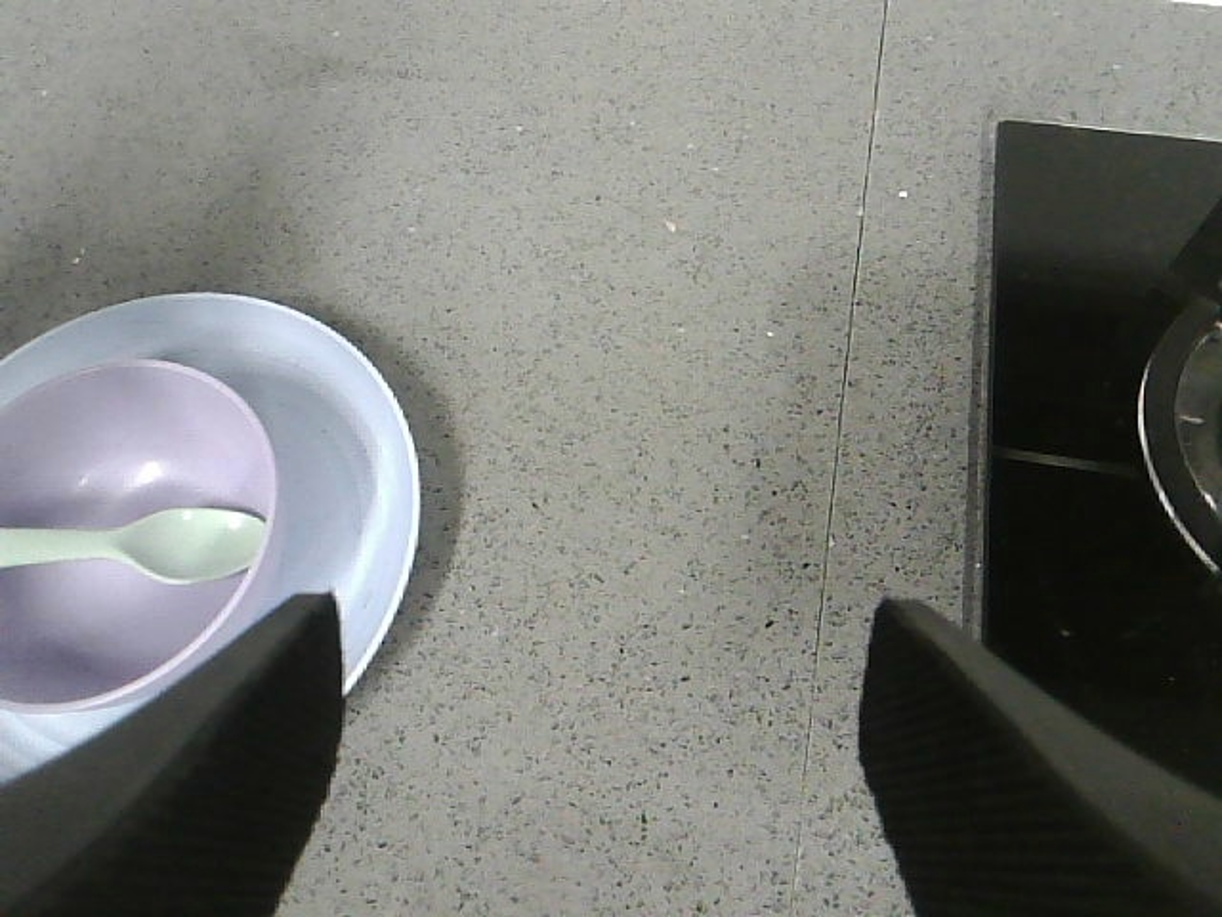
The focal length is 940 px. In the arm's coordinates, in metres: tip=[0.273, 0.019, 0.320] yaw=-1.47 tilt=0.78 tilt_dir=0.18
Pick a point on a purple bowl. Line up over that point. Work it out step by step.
Purple bowl: at (111, 444)
Going straight down, the gripper lands at: (652, 781)
Gap right in the picture: about -0.232 m
Gap up in the picture: about 0.136 m
Picture right, in the arm's axes = (cos(yaw), sin(yaw)) = (cos(-1.47), sin(-1.47)) = (0.101, -0.995)
Picture up, in the arm's axes = (-sin(yaw), cos(yaw)) = (0.995, 0.101)
Move = gap right * picture right + gap up * picture up = -0.232 * (0.101, -0.995) + 0.136 * (0.995, 0.101) = (0.112, 0.245) m
Target = tip + move = (0.273, 0.019) + (0.112, 0.245) = (0.385, 0.264) m
Distance to move = sqrt(0.112^2 + 0.245^2) = 0.269 m
Already lined up (within 0.02 m)? 0.269 >= 0.02, so no
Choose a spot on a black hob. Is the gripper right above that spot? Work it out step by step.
Black hob: at (1100, 602)
Going straight down, the gripper lands at: (652, 781)
Gap right in the picture: about 0.171 m
Gap up in the picture: about 0.065 m
Picture right, in the arm's axes = (cos(yaw), sin(yaw)) = (cos(-1.47), sin(-1.47)) = (0.101, -0.995)
Picture up, in the arm's axes = (-sin(yaw), cos(yaw)) = (0.995, 0.101)
Move = gap right * picture right + gap up * picture up = 0.171 * (0.101, -0.995) + 0.065 * (0.995, 0.101) = (0.082, -0.164) m
Target = tip + move = (0.273, 0.019) + (0.082, -0.164) = (0.355, -0.145) m
Distance to move = sqrt(0.082^2 + (-0.164)^2) = 0.183 m
Lined up (within 0.02 m)? 0.183 >= 0.02, so no
